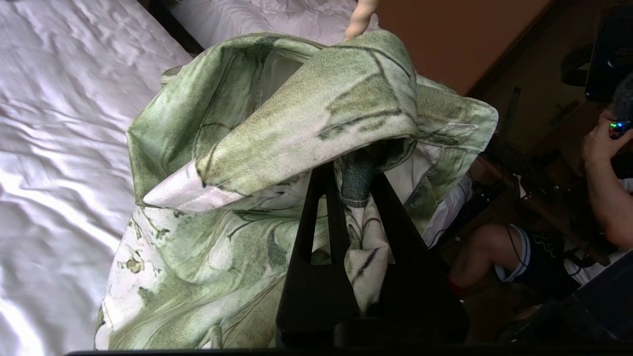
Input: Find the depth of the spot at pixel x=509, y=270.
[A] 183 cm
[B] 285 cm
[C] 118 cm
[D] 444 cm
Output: [C]
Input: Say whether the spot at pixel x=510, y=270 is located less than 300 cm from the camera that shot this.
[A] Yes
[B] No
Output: [A]
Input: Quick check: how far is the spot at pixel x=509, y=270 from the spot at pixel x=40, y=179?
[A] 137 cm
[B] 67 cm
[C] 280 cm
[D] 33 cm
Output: [A]
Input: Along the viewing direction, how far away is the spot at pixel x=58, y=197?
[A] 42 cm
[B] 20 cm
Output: [A]
